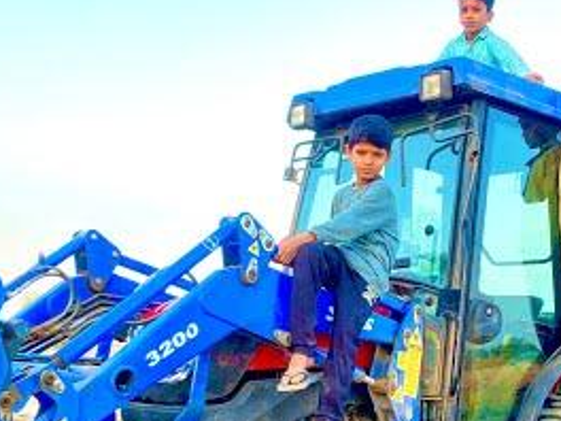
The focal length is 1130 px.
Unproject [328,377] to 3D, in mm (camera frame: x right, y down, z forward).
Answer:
(208, 726, 4892)

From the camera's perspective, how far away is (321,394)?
4.88m

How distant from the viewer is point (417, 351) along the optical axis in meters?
5.30

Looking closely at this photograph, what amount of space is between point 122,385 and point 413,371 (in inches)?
57.3

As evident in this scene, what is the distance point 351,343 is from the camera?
4904mm

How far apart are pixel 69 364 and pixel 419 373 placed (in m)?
1.69

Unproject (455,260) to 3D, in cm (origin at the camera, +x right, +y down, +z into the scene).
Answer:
(86, 25, 555)

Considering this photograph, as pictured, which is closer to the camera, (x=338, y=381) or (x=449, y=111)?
(x=338, y=381)

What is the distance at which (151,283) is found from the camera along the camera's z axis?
469 centimetres

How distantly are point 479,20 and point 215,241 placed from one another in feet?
8.96

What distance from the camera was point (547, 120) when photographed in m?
6.14

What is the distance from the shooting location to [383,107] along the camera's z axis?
597 cm

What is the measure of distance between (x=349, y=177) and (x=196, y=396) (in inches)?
67.9

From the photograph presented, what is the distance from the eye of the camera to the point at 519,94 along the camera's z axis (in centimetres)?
585

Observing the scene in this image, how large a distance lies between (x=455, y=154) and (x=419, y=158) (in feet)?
0.69

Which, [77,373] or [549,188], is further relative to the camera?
[549,188]

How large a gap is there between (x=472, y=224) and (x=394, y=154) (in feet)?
1.96

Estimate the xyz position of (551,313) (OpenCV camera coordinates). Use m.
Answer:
(1.49, 0.56, 6.15)

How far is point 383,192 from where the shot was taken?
5.04m

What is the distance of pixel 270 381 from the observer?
5247 mm
